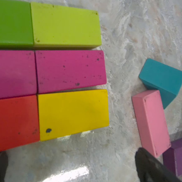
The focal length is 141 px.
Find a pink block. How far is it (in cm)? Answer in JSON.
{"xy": [151, 122], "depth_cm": 14.3}
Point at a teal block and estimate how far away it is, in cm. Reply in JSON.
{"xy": [161, 78], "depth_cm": 15.7}
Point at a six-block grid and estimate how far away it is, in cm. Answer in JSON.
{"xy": [9, 67], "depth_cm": 9.0}
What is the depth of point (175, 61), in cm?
19.7
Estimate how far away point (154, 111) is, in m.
0.15
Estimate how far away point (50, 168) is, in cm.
11.1
